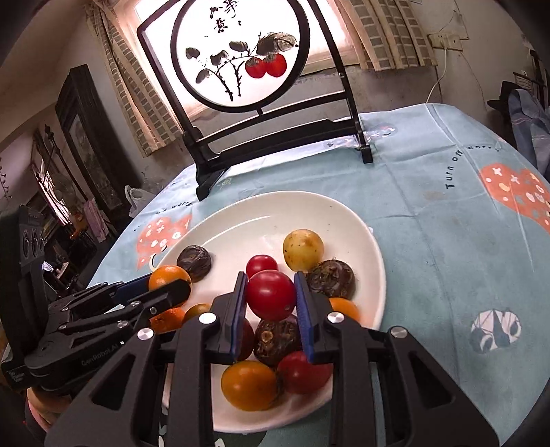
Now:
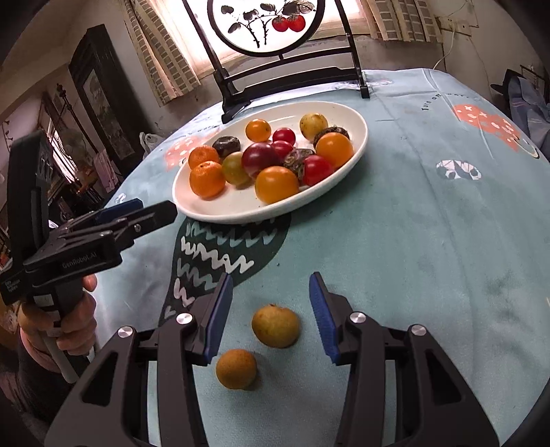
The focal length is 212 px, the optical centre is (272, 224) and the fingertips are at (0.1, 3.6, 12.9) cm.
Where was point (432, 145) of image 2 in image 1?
[468, 275]
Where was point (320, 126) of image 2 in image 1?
[312, 258]
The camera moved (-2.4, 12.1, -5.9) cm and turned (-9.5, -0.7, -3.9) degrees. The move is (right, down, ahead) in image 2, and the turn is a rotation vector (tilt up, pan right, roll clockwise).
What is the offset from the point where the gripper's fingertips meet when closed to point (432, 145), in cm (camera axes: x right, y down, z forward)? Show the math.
Same point in image 1: (468, 275)
Lens distortion: too large to triangulate
Depth by eye ≈ 17.3 cm
Right of the camera ≈ 17.9 cm
Down from the camera ≈ -8.8 cm
Offset = (right, down, depth) - fingertips = (17.9, -8.8, 17.3) - (0.1, 3.6, 12.9) = (17.8, -12.4, 4.4) cm
Between the fingers? no
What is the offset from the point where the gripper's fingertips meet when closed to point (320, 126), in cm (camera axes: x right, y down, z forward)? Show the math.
Same point in image 1: (312, 258)
Lens distortion: too large to triangulate
Depth by eye ≈ 23.5 cm
Right of the camera ≈ 5.9 cm
Down from the camera ≈ -12.0 cm
Offset = (right, down, depth) - fingertips = (5.9, -12.0, 23.5) - (0.1, 3.6, 12.9) = (5.8, -15.6, 10.6) cm
Between the fingers? no
